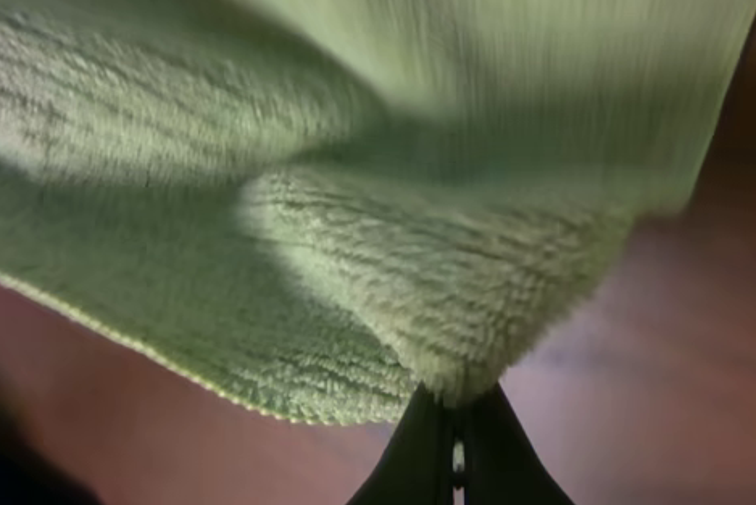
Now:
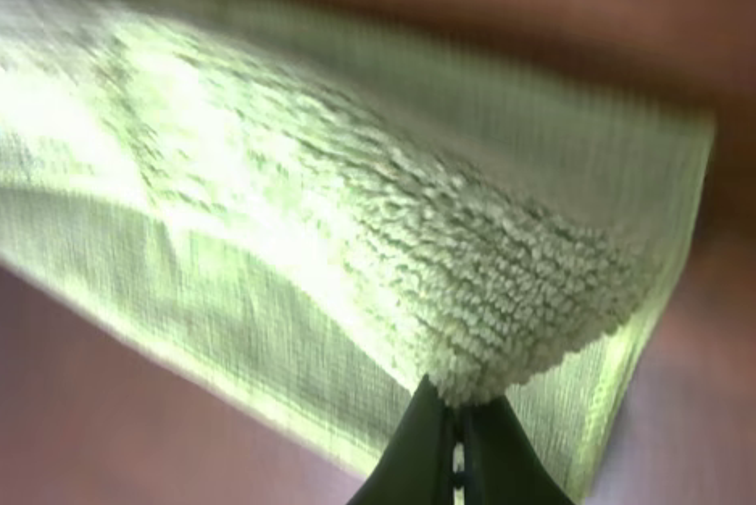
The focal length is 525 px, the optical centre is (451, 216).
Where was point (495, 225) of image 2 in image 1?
moved
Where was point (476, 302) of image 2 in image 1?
moved
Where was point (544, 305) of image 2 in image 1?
moved
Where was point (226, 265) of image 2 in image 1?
out of view
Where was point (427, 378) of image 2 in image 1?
on the gripper
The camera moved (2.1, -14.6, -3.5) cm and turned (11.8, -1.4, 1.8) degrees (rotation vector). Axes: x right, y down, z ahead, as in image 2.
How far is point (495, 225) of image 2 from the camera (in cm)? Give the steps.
In image 1: it moved, so can't triangulate
Depth ≈ 11.7 cm
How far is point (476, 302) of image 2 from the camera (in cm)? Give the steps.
In image 1: it moved, so can't triangulate
Depth ≈ 10.6 cm
